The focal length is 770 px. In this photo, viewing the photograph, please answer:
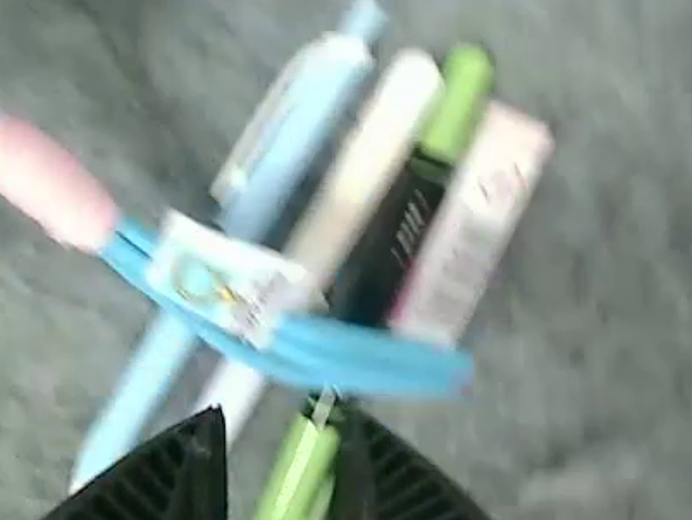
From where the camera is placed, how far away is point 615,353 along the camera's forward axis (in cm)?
21.4

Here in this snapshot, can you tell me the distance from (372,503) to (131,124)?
12.0 cm

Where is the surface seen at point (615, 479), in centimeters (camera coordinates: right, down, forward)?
(7.5, 6.2, 21.9)

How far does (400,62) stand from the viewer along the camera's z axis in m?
0.189

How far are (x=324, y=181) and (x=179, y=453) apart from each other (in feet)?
0.322

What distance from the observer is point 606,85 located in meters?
0.202

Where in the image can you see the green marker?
[290, 503]

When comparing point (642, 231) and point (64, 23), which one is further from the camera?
point (642, 231)

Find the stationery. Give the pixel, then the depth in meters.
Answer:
(367, 186), 0.192 meters

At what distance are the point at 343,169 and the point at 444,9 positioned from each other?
4.6cm

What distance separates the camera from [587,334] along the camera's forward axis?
21.2cm

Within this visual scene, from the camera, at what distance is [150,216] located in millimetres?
193

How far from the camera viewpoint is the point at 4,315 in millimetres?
192

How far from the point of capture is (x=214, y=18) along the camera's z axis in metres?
0.188

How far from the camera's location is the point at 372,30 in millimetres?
193

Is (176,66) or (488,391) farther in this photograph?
(488,391)

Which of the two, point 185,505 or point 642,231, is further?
point 642,231

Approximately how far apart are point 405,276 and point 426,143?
32 mm

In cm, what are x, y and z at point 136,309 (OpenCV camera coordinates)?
(-5.4, 1.2, 19.6)
